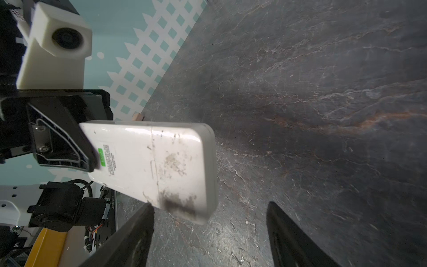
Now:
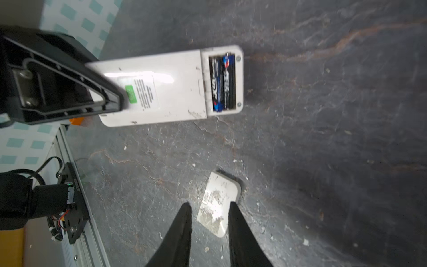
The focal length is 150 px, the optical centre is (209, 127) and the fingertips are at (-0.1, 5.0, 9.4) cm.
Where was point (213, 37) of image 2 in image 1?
[241, 95]
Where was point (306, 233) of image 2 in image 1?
out of view
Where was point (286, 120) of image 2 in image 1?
[302, 193]
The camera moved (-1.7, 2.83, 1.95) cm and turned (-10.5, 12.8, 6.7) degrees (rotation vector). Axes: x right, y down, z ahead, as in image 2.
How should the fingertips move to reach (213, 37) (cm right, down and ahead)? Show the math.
Same point in image 1: (241, 95)
Lens distortion: small, but non-square pixels can throw off triangulation
Depth by eye ~ 22.7 cm
Right of the camera ~ 0.6 cm
Down from the camera ~ -12.8 cm
From the fingertips = (right, down, depth) - fingertips = (0.6, -12.8, 22.7) - (-0.1, 5.0, 9.4) = (0.7, -17.8, 13.3) cm
Would the fingertips close on that exact spot? no
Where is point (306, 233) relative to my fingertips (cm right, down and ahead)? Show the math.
Same point in image 1: out of view, so can't triangulate
Depth by eye ~ 12.6 cm
Right of the camera ~ 8.1 cm
Down from the camera ~ 8.4 cm
From the fingertips = (right, down, depth) - fingertips = (8.1, 8.4, 12.6) - (-0.1, 5.0, 9.4) = (8.2, 3.4, 3.2) cm
Would the fingertips close on that exact spot? no
